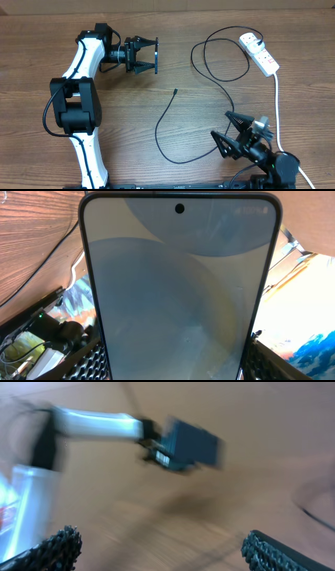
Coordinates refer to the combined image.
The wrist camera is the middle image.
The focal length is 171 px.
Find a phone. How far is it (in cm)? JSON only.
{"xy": [180, 291], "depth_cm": 7.6}
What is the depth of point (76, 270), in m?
0.629
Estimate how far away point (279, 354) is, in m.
1.200
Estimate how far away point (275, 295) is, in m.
1.028
